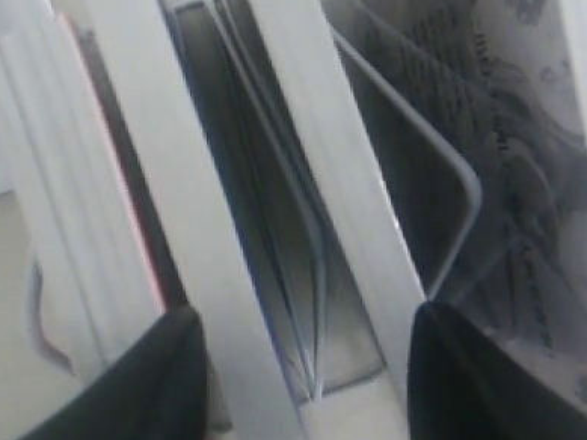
Question: The spot at column 204, row 59 or the spot at column 85, row 253, farther from camera?
Answer: the spot at column 204, row 59

Question: What's the depth to the spot at column 507, row 56? No need to be exact.
Answer: about 158 mm

Question: Which one is less deep in the scene, the spot at column 467, row 388 or the spot at column 14, row 116?
Answer: the spot at column 467, row 388

Question: Depth of the spot at column 59, row 271 from the viewer? No need to be exact.
Answer: about 122 mm

Question: If you stretched a string from the spot at column 85, row 253 straight to the spot at column 522, row 412, how long would it be? No need to be exact.
Answer: about 73 mm

Question: How far is the spot at column 522, row 412 from where the picture was taken? No need to be exact.
Answer: about 83 mm

